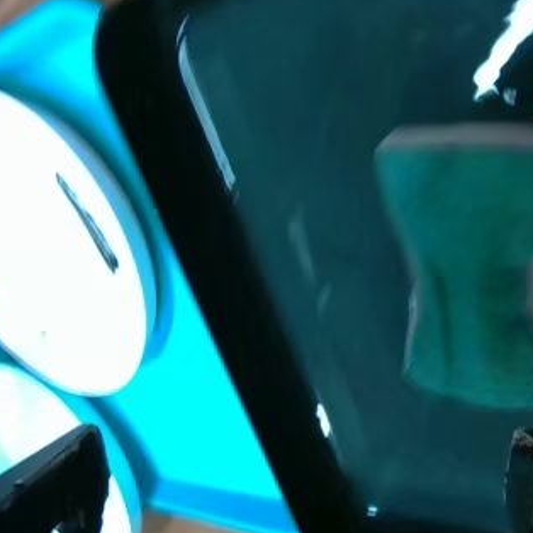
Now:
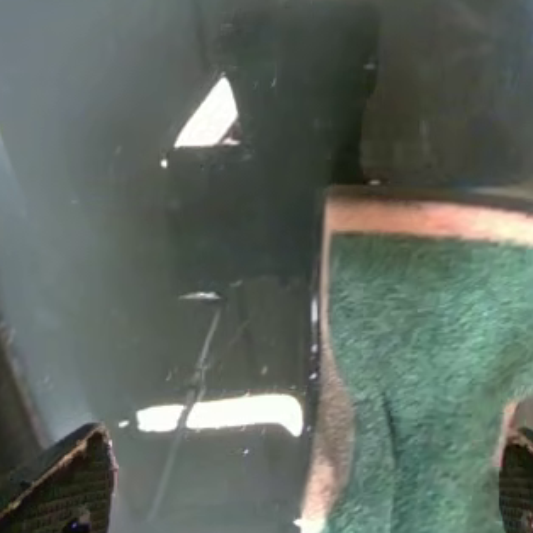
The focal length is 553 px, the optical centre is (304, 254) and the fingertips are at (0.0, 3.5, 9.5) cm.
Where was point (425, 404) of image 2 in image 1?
[451, 259]
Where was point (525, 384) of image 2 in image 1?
[517, 248]
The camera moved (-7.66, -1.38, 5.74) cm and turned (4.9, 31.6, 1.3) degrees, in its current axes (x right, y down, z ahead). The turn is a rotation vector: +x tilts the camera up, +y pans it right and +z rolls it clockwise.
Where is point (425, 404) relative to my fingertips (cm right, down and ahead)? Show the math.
Same point in image 1: (451, 259)
Lens distortion: small
With the camera's turn undone = (451, 259) rotated by (-4.9, -31.6, -1.3) degrees = (138, 308)
Shift in x = 138 − 425 = -287 px
Pixels from centre = 138 − 304 = -166 px
Depth = (focal length × move right − pixels from centre × move ahead) / shift = (553 × (-7.66) − (-166) × 5.74) / (-287) = (-4235.98 − (-952.84)) / (-287) = -3283.14 / (-287) = 11.4 cm
Right of the camera = (x − centre x) × depth / focal length = (425 − 304) × 11.4 / 553 = 2.5 cm
Down from the camera = (y − centre y) × depth / focal length = (404 − 254) × 11.4 / 553 = 3.1 cm
From the fingertips = (right, down, depth) − fingertips = (2.5, 3.1, 11.4) − (0.0, 3.5, 9.5) = (2.5, -0.4, 1.9) cm
Between the fingers? no
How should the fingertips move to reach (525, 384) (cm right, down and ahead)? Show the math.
Same point in image 1: (517, 248)
Lens distortion: small
With the camera's turn undone = (517, 248) rotated by (-4.9, -31.6, -1.3) degrees = (201, 295)
Shift in x = 201 − 525 = -324 px
Pixels from centre = 201 − 304 = -103 px
Depth = (focal length × move right − pixels from centre × move ahead) / shift = (553 × (-7.66) − (-103) × 5.74) / (-324) = (-4235.98 − (-591.22)) / (-324) = -3644.76 / (-324) = 11.2 cm
Right of the camera = (x − centre x) × depth / focal length = (525 − 304) × 11.2 / 553 = 4.5 cm
Down from the camera = (y − centre y) × depth / focal length = (384 − 254) × 11.2 / 553 = 2.6 cm
From the fingertips = (right, down, depth) − fingertips = (4.5, 2.6, 11.2) − (0.0, 3.5, 9.5) = (4.5, -0.9, 1.7) cm
Between the fingers? no
